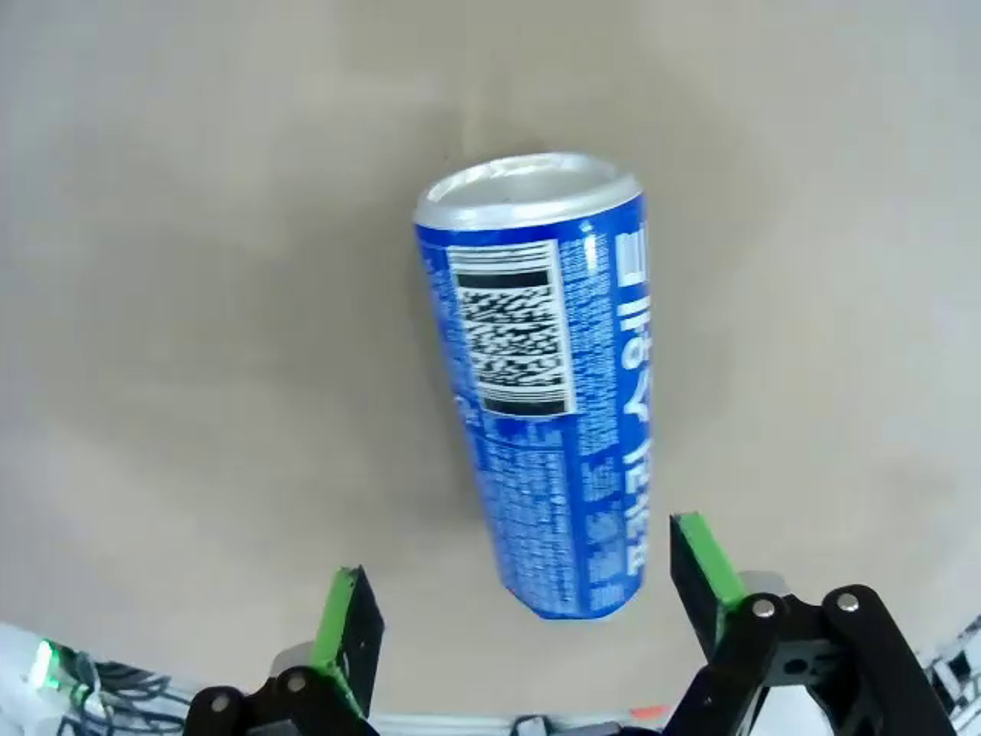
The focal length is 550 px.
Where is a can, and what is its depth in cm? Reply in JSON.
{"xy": [532, 241], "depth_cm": 10.4}
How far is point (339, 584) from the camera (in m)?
0.12
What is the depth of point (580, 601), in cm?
15.9
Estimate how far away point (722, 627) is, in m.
0.09
